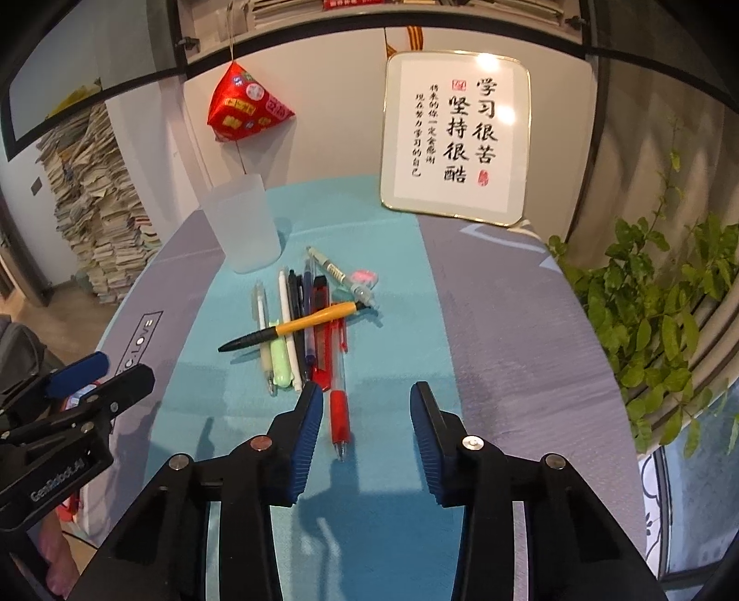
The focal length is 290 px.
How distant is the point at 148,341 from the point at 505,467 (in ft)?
1.12

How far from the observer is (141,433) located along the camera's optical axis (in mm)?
177

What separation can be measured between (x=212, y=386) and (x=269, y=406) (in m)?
0.06

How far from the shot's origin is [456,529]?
0.417ft

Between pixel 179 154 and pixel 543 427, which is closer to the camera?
pixel 543 427

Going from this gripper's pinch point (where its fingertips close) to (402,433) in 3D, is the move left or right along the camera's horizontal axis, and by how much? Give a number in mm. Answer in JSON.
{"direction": "right", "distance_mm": 22}

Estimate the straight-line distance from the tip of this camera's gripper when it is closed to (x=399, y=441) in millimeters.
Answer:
64

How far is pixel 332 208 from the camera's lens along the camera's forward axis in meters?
0.39

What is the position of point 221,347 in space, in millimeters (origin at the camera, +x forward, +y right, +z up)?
(216, -123, -27)

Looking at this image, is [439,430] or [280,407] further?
[280,407]

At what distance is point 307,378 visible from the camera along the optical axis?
0.20 meters

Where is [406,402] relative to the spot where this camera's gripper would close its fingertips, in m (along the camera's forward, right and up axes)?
(0.060, 0.026, -0.024)

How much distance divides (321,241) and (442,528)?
310 millimetres

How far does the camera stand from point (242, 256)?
0.29 metres

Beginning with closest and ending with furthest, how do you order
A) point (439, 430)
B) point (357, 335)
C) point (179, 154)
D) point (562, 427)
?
point (439, 430), point (562, 427), point (357, 335), point (179, 154)

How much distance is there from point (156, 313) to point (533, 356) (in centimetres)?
40.2

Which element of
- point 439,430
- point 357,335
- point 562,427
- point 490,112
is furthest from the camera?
point 490,112

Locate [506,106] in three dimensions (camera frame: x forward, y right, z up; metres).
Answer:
(0.250, 0.173, 0.260)

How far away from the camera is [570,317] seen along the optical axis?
219 mm

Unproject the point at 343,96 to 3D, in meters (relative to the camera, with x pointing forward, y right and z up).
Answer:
(0.498, -0.054, 0.490)

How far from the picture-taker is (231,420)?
0.19 metres

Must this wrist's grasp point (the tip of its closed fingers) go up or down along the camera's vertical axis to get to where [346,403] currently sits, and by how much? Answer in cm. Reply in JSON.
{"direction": "down", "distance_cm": 2.3}

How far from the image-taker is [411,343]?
0.730 ft

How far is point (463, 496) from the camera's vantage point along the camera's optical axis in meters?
0.07

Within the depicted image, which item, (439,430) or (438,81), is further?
(438,81)

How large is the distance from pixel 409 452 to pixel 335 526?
6.7 cm

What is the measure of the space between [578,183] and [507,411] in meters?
0.78
